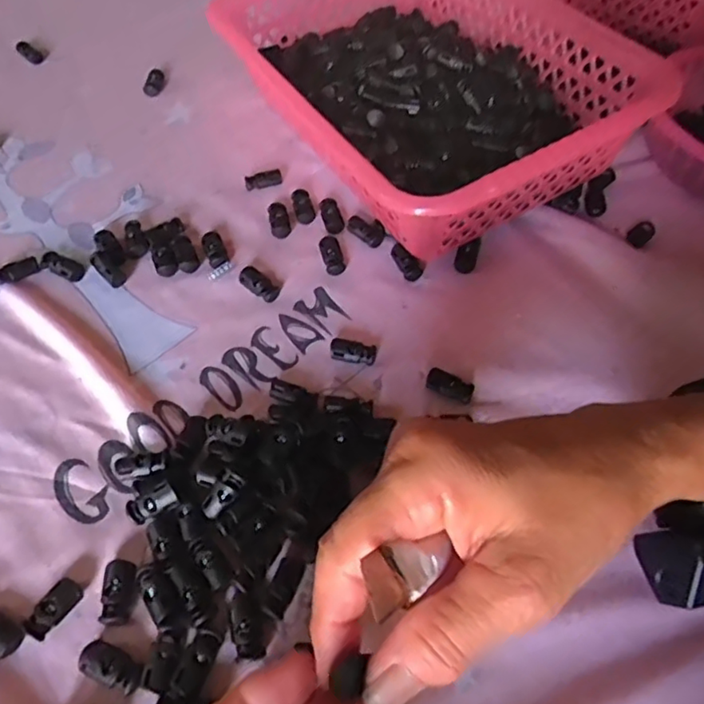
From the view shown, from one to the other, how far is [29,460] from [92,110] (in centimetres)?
31.1

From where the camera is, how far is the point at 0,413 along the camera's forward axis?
1.117 ft

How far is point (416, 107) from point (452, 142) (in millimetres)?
34

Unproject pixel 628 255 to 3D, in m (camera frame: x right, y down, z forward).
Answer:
(0.187, -0.066, 0.417)

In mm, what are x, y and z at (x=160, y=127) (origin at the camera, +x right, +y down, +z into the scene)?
(-153, -180, 492)

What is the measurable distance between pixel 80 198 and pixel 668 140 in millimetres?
422

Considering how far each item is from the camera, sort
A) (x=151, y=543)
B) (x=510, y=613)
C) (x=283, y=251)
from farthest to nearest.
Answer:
(x=283, y=251), (x=151, y=543), (x=510, y=613)

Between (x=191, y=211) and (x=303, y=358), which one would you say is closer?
(x=303, y=358)

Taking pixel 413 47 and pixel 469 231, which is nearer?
pixel 469 231

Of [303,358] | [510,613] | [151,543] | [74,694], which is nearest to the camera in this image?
[510,613]

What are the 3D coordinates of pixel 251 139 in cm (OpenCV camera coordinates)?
(-7.9, -16.7, 48.3)

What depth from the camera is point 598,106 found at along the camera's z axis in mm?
428

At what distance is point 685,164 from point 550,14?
14.2cm

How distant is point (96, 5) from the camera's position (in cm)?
59.7

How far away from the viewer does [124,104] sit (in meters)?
0.508

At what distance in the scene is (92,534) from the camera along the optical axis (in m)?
0.305

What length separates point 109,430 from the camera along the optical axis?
338 millimetres

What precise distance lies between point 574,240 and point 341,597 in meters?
0.313

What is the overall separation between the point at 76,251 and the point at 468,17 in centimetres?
35.6

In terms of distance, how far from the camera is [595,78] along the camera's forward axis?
423 millimetres

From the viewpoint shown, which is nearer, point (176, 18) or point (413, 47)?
point (413, 47)

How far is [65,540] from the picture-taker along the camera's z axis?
30.2cm

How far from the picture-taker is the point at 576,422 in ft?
0.766
